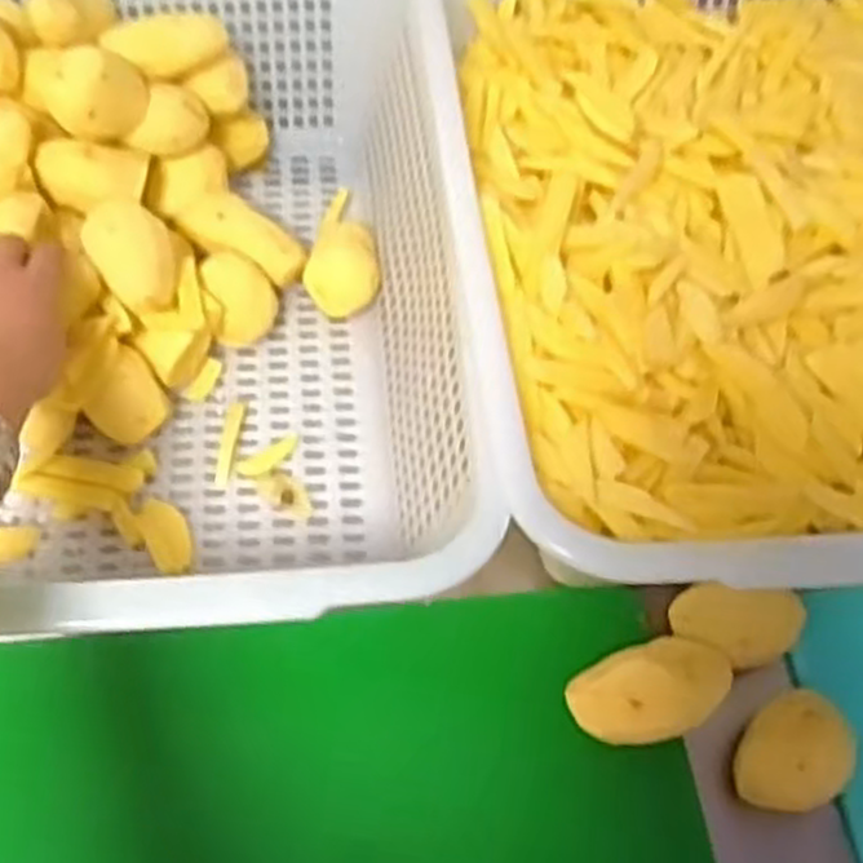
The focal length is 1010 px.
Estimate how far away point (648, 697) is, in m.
0.499
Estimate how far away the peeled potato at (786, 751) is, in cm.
53.1
